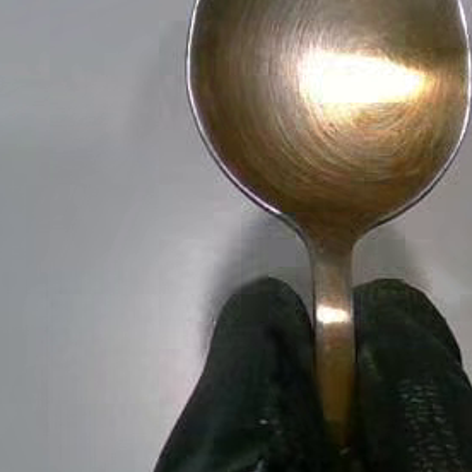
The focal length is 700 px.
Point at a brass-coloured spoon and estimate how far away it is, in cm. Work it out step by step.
Location: (330, 47)
Edges: (244, 189), (469, 92)
Apparent size = √((469 − 244)² + (189 − 92)²) = 245 px
True size ≈ 4.0 cm
Depth = focal length × true size ÷ apparent size = 700 × 4.0 ÷ 245 = 11.4 cm
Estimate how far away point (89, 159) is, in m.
0.14
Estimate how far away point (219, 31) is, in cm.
11.1
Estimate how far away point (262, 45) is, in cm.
11.1
